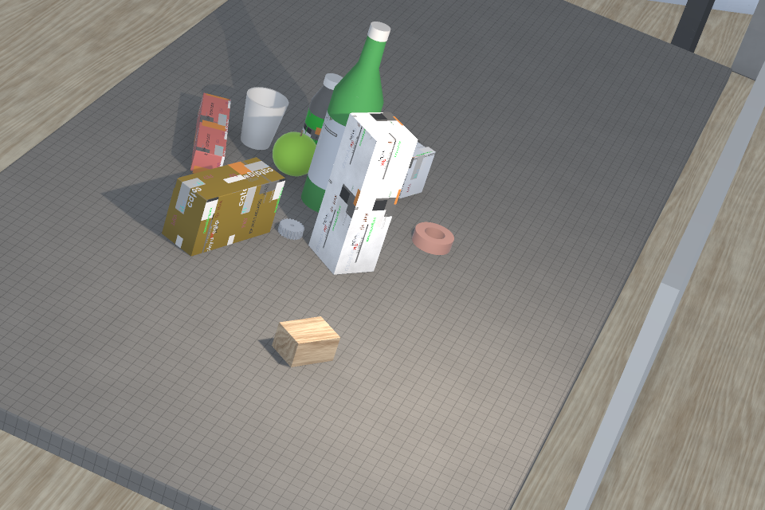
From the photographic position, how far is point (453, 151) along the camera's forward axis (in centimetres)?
324.1

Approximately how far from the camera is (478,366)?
8.862 feet

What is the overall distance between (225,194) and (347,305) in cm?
22.8

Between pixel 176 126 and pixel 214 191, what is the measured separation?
36.0cm

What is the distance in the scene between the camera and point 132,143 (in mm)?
2953

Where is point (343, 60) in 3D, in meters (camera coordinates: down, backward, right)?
(-0.338, -3.418, -0.069)

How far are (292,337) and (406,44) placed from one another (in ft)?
3.687

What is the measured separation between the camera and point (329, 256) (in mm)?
2802

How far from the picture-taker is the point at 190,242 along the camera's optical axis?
8.934 ft

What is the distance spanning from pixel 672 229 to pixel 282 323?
2191 mm

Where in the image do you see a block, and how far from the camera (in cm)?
(305, 341), 255.7 cm

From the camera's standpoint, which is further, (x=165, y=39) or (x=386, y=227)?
(x=165, y=39)

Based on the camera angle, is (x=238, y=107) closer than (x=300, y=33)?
Yes

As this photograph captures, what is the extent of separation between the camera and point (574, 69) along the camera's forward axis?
3.678m

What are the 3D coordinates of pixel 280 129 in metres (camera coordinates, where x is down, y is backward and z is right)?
(-0.200, -3.130, -0.163)

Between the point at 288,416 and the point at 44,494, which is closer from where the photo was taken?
the point at 288,416

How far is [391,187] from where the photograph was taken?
275.5 centimetres

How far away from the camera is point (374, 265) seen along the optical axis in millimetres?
2829
